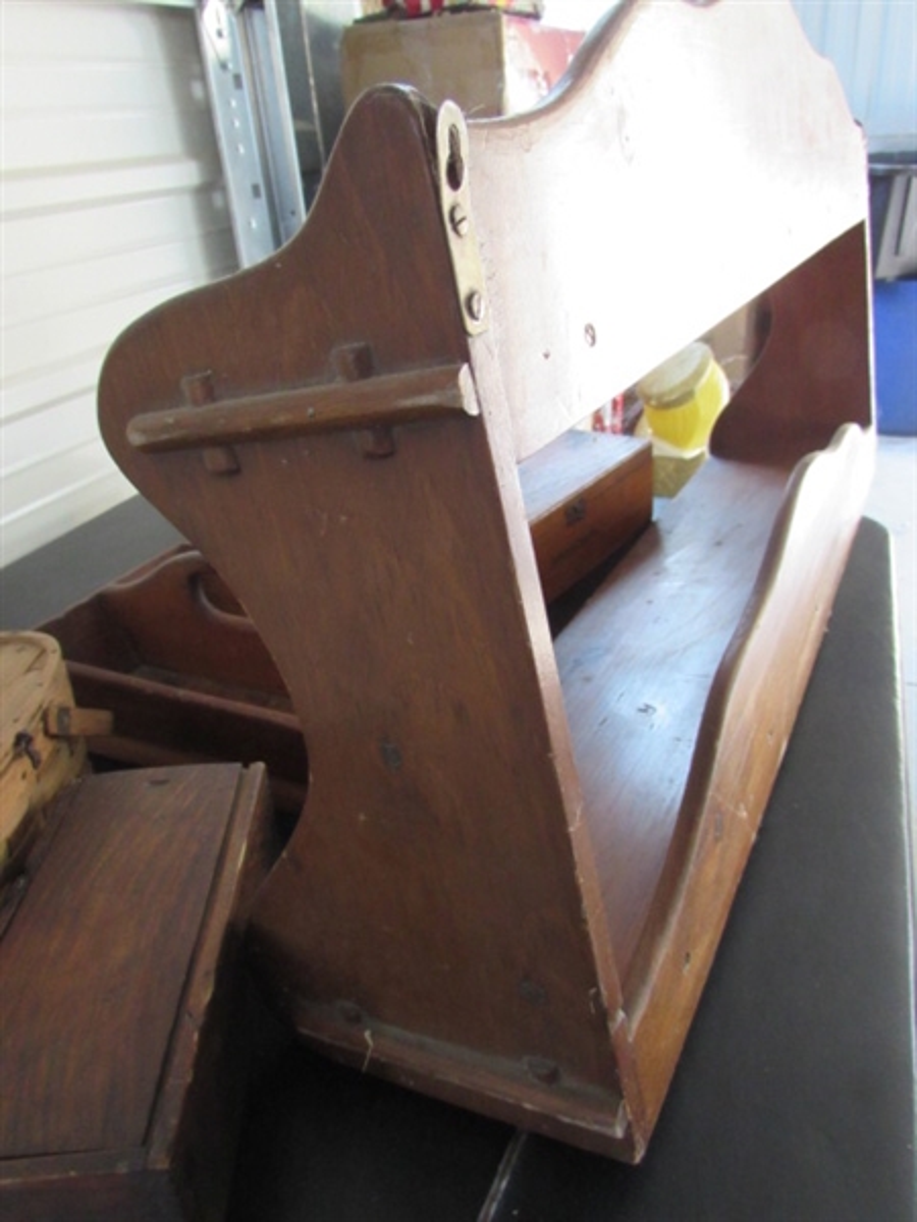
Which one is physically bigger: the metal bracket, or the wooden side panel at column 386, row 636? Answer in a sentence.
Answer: The wooden side panel wins.
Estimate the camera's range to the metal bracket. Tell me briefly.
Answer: Roughly 45.9cm.
